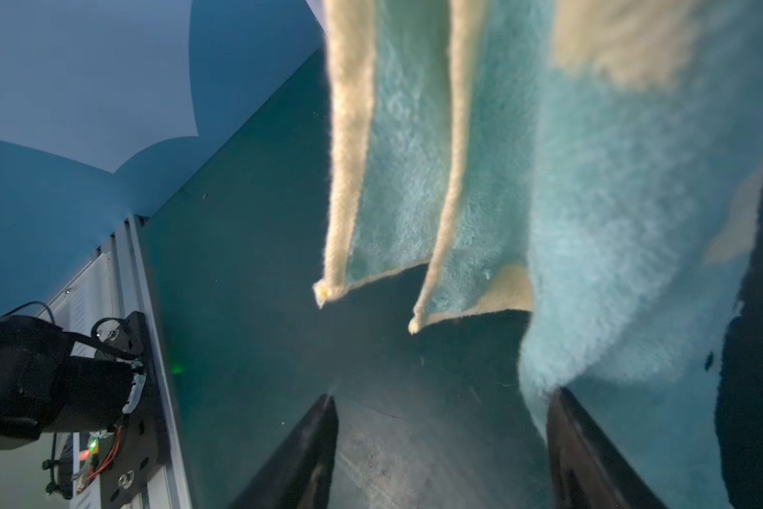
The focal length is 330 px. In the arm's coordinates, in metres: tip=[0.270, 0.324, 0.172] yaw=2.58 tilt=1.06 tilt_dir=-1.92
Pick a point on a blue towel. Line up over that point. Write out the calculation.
Blue towel: at (558, 95)
Where the gripper would land: (510, 427)
Offset right in the picture ≈ 0.048 m
Offset up in the picture ≈ 0.041 m
Picture right, in the arm's axes = (cos(yaw), sin(yaw)) = (cos(2.58), sin(2.58)) = (-0.846, 0.533)
Picture up, in the arm's axes = (-sin(yaw), cos(yaw)) = (-0.533, -0.846)
Move = offset right × picture right + offset up × picture up = 0.048 × (-0.846, 0.533) + 0.041 × (-0.533, -0.846) = (-0.062, -0.009) m
Goal = tip + move = (0.270, 0.324) + (-0.062, -0.009) = (0.208, 0.315) m
Distance to move = √((-0.062)² + (-0.009)²) = 0.063 m
Already lined up (within 0.02 m)? 0.063 ≥ 0.02, so no
